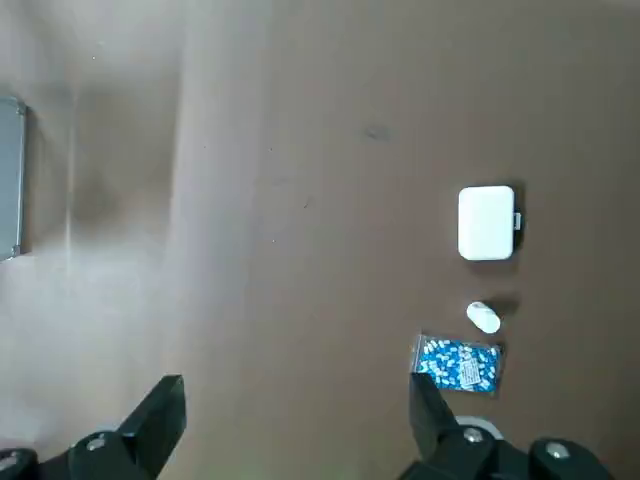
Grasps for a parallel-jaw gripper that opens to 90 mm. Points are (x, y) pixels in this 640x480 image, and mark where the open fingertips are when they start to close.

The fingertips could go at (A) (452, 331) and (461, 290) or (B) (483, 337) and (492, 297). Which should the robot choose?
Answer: B

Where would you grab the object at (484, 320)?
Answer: [[470, 327], [494, 303]]

